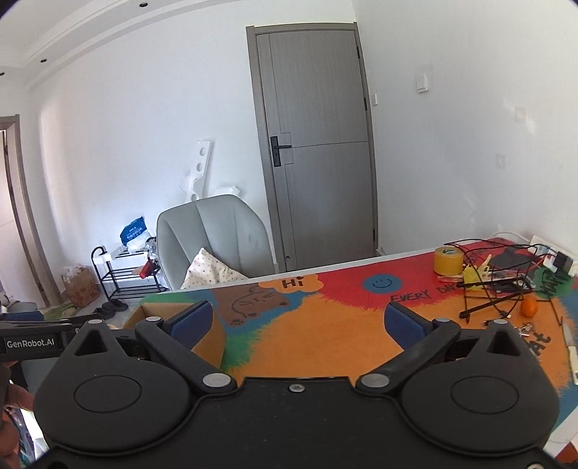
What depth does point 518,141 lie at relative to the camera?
615 mm

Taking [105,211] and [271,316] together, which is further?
[105,211]

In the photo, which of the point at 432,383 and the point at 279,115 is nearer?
the point at 432,383

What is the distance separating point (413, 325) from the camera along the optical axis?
0.10m

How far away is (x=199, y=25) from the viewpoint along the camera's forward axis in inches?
60.31

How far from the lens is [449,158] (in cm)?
105.4

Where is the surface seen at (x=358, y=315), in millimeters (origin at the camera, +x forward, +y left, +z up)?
(511, -122, -155)

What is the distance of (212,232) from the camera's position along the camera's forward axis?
109.2cm

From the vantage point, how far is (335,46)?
5.586 ft

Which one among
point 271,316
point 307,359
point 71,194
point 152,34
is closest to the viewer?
point 307,359

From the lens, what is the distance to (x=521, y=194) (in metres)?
0.66

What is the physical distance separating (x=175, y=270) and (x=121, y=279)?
168.0cm

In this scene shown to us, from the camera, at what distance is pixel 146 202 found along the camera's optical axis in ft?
6.45

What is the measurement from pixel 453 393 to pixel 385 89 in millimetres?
1897

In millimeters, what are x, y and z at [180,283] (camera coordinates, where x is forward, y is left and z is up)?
(936, 433, -172)

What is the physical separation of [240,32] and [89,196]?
1.89 m

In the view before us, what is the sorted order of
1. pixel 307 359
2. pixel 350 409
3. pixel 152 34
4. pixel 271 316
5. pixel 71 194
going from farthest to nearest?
1. pixel 71 194
2. pixel 152 34
3. pixel 271 316
4. pixel 307 359
5. pixel 350 409

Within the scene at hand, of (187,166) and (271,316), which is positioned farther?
(187,166)

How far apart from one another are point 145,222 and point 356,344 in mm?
2117

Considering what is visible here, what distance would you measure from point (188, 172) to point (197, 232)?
1.08 meters

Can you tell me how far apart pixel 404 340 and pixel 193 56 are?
225.7 cm

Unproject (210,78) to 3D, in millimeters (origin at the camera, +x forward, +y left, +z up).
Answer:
(1709, 654, 1198)

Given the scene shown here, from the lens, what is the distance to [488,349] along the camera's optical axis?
0.06 m
